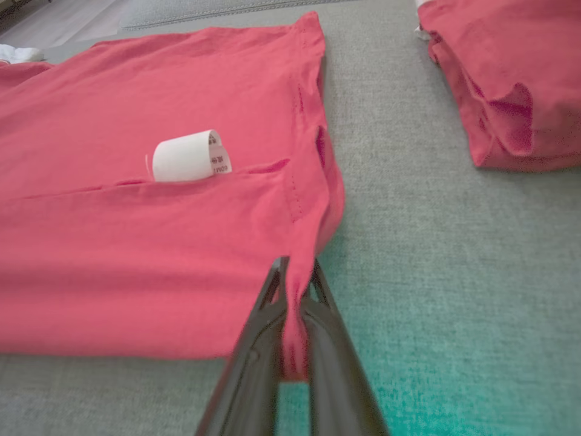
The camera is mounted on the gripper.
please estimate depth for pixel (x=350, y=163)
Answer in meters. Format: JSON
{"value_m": 0.142}
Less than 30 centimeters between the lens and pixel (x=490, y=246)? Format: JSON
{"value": true}
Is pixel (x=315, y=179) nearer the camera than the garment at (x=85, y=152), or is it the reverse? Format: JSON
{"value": "pixel (x=315, y=179)"}
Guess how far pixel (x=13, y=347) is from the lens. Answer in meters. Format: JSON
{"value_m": 0.106}
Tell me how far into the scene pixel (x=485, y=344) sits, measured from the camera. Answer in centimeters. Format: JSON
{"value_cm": 9.2}
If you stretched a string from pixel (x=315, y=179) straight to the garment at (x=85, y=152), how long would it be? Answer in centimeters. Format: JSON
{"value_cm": 13.4}
